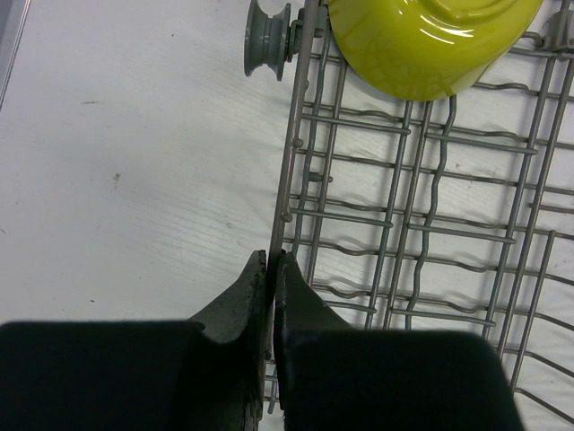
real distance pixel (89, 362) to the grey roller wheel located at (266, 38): 130 millimetres
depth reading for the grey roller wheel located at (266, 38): 132 millimetres
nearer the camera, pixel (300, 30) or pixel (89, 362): Pixel (89, 362)
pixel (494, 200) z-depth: 226 millimetres
